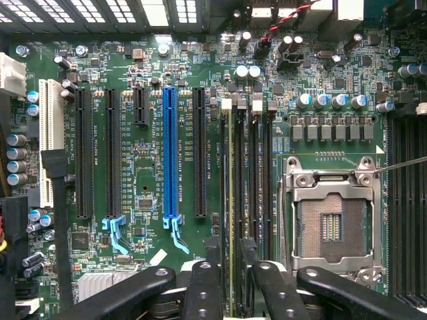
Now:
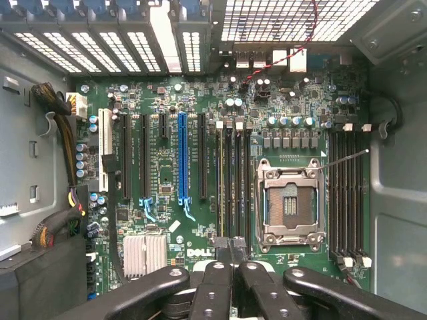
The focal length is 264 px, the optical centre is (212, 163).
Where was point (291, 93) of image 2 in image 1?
[334, 58]
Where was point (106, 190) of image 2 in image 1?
[51, 205]
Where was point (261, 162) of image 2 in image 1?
[289, 162]
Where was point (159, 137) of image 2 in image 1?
[134, 125]
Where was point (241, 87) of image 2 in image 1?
[260, 47]
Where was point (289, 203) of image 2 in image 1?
[329, 223]
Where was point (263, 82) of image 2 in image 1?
[292, 40]
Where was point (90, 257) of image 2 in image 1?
[28, 308]
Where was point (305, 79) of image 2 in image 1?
[357, 36]
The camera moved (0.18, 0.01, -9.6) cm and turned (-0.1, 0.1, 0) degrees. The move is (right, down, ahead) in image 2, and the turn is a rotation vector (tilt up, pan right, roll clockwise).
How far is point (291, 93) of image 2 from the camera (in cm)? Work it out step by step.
In image 1: (334, 58)
Lens distortion: small
With the camera's turn undone = (334, 58) rotated by (0.1, -0.1, 0) degrees = (334, 58)
Parallax in x = 334 - 291 = 43 px
Pixels from centre = 334 - 212 = 122 px
Depth = (focal length * move right - pixels from centre * move ahead) / parallax = (264 * 0.18 - 122 * (-9.6)) / 43 = (47.52 - (-1171.2)) / 43 = 1218.72 / 43 = 28.3 cm
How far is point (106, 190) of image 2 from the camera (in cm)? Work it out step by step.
In image 1: (51, 205)
Lens distortion: small
With the camera's turn undone = (51, 205) rotated by (0.1, -0.1, 0) degrees = (50, 205)
Parallax in x = 50 - 106 = -56 px
Pixels from centre = 50 - 212 = -162 px
Depth = (focal length * move right - pixels from centre * move ahead) / parallax = (264 * 0.18 - (-162) * (-9.6)) / (-56) = (47.52 - 1555.2) / (-56) = -1507.68 / (-56) = 26.9 cm
